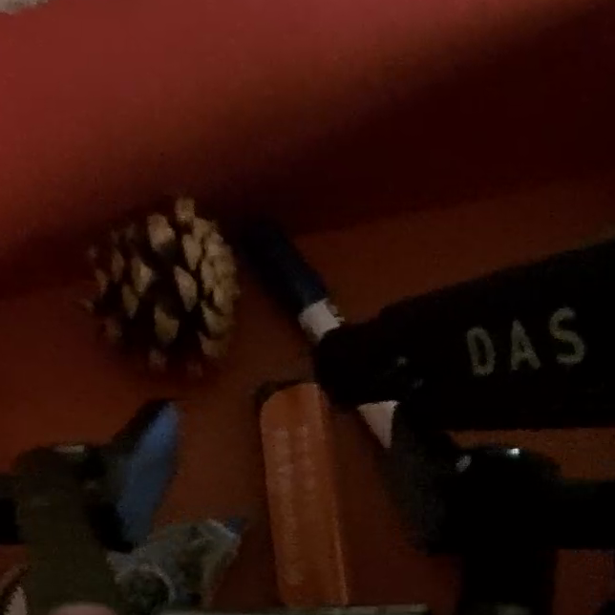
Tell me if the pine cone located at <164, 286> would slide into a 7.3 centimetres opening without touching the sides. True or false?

True

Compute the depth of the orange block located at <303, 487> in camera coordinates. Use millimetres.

That's 195 millimetres.

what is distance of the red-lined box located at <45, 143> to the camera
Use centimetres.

Approximately 17.9 centimetres.

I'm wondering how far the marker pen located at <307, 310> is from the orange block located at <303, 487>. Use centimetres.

They're about 5.7 centimetres apart.

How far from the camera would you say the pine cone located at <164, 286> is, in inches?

It's roughly 7.6 inches from the lens.

